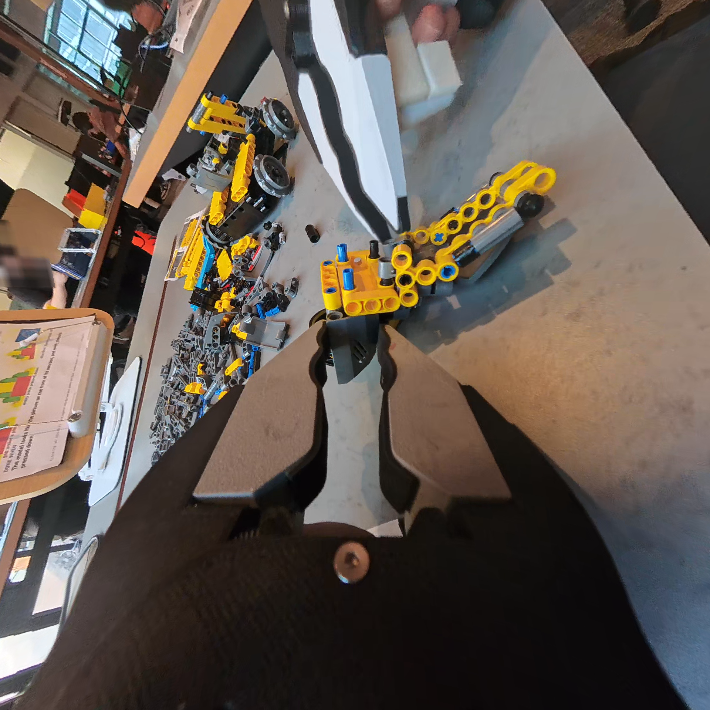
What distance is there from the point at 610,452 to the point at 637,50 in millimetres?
506

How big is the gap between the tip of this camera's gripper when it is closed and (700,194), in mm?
207

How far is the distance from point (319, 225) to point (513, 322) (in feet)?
0.596

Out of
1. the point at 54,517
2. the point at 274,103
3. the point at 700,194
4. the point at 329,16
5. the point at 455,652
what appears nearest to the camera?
the point at 455,652

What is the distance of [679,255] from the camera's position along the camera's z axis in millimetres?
96

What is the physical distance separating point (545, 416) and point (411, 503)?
0.230 ft

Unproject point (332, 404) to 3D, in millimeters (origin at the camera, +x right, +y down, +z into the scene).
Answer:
(-14, 31, 185)

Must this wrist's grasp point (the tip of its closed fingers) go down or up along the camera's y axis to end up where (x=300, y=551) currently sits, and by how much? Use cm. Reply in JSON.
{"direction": "down", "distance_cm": 4.9}

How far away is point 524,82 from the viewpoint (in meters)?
0.152

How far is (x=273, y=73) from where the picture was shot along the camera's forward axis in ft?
1.433

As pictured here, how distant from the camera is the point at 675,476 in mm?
85

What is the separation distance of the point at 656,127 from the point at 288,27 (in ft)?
0.737

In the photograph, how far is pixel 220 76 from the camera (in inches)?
20.27

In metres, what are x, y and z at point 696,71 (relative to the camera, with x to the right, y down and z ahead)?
(0.203, -0.169, 0.177)

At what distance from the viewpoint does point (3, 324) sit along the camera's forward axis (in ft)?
1.514

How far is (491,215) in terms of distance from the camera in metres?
0.115

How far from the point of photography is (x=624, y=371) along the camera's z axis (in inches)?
3.87

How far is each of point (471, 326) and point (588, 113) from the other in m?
0.101

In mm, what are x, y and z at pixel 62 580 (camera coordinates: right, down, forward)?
(-1616, 1246, 1647)

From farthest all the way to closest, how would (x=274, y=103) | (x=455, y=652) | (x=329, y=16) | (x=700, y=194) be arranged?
(x=274, y=103) → (x=700, y=194) → (x=329, y=16) → (x=455, y=652)

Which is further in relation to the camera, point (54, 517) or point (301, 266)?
point (54, 517)

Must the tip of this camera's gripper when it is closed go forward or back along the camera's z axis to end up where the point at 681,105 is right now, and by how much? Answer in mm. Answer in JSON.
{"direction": "forward", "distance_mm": 26}

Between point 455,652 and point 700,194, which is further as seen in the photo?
point 700,194

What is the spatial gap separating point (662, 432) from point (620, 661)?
7.4 centimetres

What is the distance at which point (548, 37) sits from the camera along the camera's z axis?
14.9cm

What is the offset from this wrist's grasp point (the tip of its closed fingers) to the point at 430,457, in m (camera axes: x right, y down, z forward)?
(0.019, 0.040, -0.081)

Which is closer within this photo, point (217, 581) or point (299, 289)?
point (217, 581)
